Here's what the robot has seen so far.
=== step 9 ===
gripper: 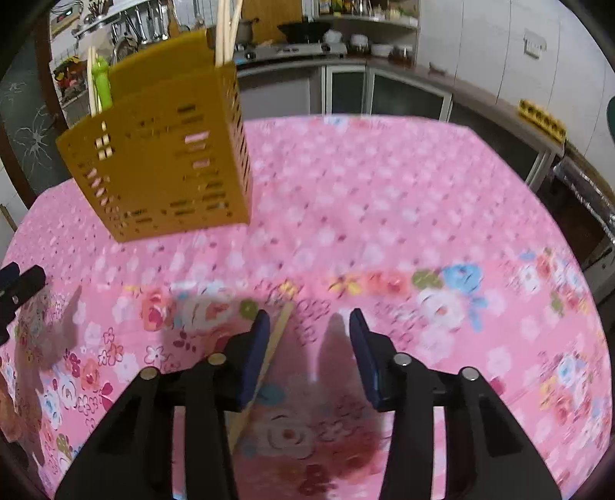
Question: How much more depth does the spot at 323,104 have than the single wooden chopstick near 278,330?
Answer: 942mm

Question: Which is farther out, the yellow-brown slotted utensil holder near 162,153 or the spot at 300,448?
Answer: The yellow-brown slotted utensil holder near 162,153

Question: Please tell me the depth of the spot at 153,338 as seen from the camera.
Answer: 134mm

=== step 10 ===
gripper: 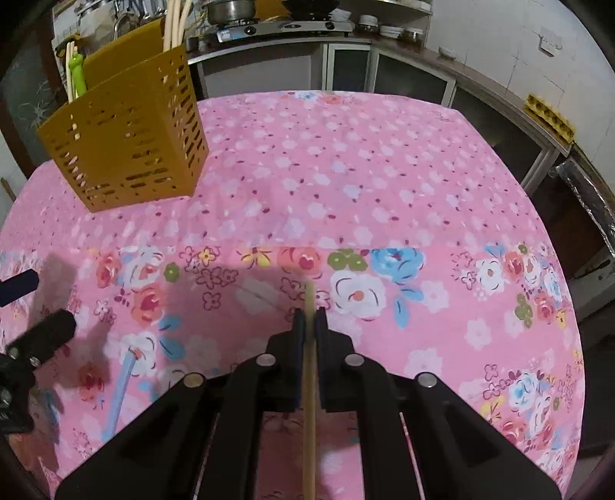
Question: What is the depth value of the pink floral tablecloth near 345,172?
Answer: 208mm

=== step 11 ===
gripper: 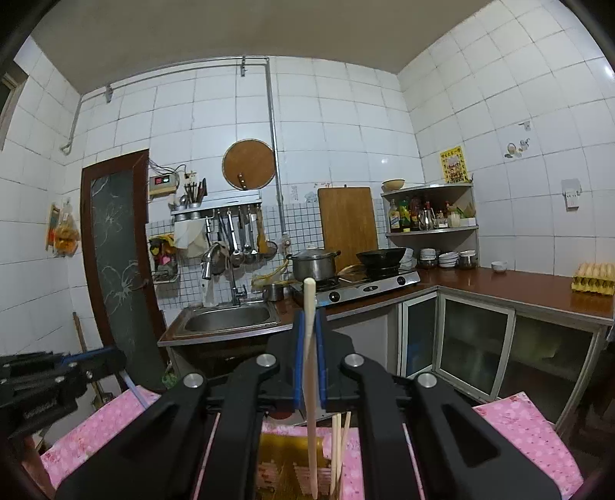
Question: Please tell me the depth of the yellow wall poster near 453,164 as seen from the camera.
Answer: 1553mm

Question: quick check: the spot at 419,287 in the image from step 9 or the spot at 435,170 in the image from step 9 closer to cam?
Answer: The spot at 419,287 in the image from step 9

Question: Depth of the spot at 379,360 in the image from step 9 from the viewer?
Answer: 79mm

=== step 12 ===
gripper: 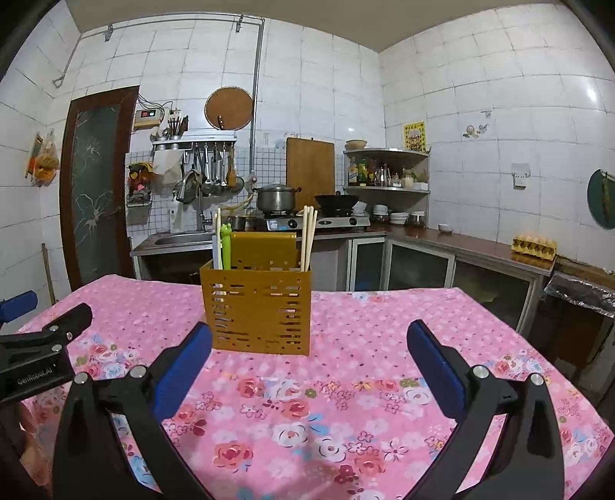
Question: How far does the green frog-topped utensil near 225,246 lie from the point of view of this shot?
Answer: 353mm

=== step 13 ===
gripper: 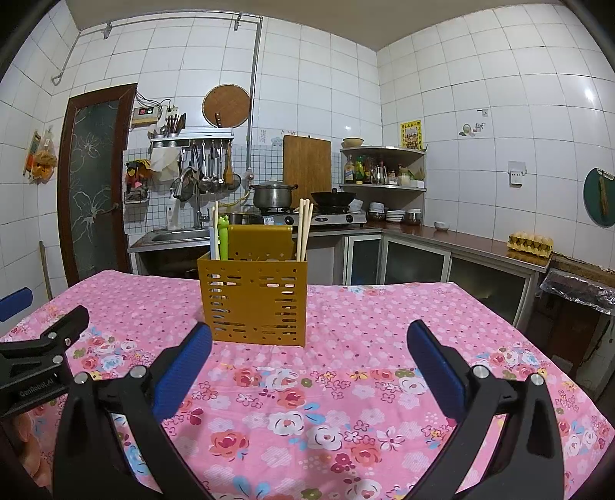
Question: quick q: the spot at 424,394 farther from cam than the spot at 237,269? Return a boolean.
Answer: False

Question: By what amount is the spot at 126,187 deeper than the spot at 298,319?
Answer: 908mm

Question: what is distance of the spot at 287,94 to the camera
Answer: 1614mm

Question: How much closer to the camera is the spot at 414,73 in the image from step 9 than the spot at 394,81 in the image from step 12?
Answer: 1021mm

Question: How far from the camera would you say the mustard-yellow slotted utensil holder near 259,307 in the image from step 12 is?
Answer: 308mm

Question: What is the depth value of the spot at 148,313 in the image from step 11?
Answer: 1356mm

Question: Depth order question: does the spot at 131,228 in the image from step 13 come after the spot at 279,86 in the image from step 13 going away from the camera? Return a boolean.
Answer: False

